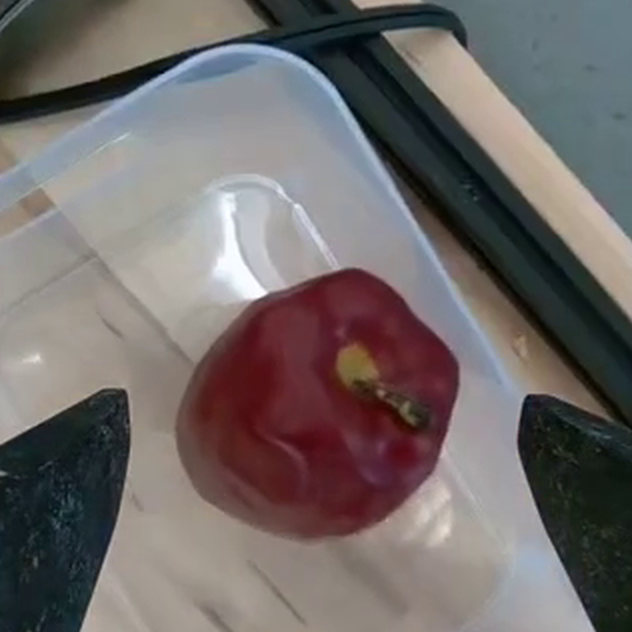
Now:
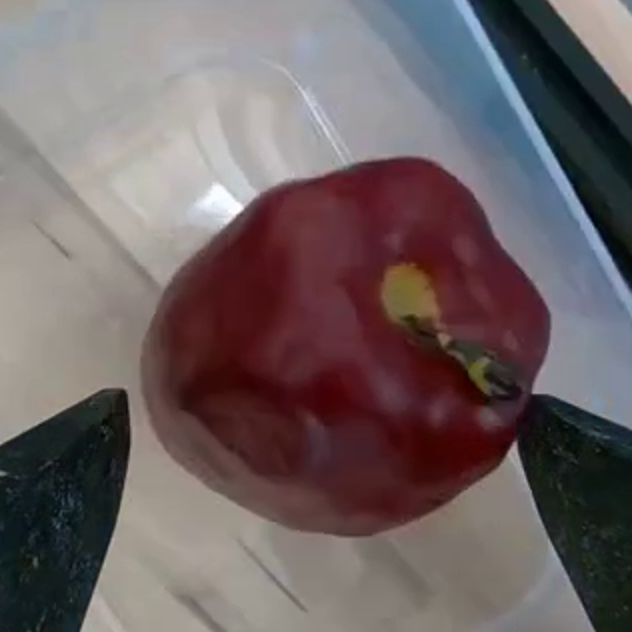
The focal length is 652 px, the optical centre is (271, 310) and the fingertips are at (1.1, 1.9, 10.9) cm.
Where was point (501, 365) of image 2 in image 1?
[420, 405]
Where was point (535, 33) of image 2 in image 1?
[467, 164]
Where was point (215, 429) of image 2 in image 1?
[243, 477]
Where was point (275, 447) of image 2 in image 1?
[281, 482]
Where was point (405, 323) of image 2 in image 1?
[354, 385]
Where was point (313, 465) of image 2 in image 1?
[302, 487]
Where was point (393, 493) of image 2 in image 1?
[358, 501]
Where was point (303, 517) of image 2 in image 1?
[300, 527]
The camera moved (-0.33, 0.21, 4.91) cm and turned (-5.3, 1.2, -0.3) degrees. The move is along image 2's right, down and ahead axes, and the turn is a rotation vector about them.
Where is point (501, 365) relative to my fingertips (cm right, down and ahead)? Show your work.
In image 1: (420, 405)
Lens distortion: small
Without the rotation = (420, 405) rotated by (5.3, -1.2, 0.3) degrees = (404, 344)
Shift in x = 404 − 501 = -97 px
Pixels from centre = 404 − 271 = 133 px
Depth = (focal length × move right − pixels from centre × move ahead) / shift = (652 × (-0.33) − 133 × 4.91) / (-97) = (-215.16 − 653.03) / (-97) = -868.19 / (-97) = 9.0 cm
Right of the camera = (x − centre x) × depth / focal length = (501 − 271) × 9.0 / 652 = 3.2 cm
Down from the camera = (y − centre y) × depth / focal length = (365 − 310) × 9.0 / 652 = 0.8 cm
Offset = (right, down, depth) − fingertips = (3.2, 0.8, 9.0) − (1.1, 1.9, 10.9) = (2.1, -1.1, -1.9) cm
Between the fingers? maybe
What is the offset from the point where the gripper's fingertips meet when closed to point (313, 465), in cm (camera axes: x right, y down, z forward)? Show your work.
In image 1: (302, 487)
Lens distortion: small
Without the rotation = (302, 487) rotated by (5.3, -1.2, 0.3) degrees = (287, 424)
Shift in y = 424 − 465 = -41 px
Pixels from centre = 424 − 310 = 114 px
Depth = (focal length × move down − pixels from centre × move ahead) / shift = (652 × 0.21 − 114 × 4.91) / (-41) = (136.92 − 559.74) / (-41) = -422.82 / (-41) = 10.3 cm
Right of the camera = (x − centre x) × depth / focal length = (313 − 271) × 10.3 / 652 = 0.7 cm
Down from the camera = (y − centre y) × depth / focal length = (465 − 310) × 10.3 / 652 = 2.4 cm
Offset = (right, down, depth) − fingertips = (0.7, 2.4, 10.3) − (1.1, 1.9, 10.9) = (-0.4, 0.5, -0.6) cm
Between the fingers? yes
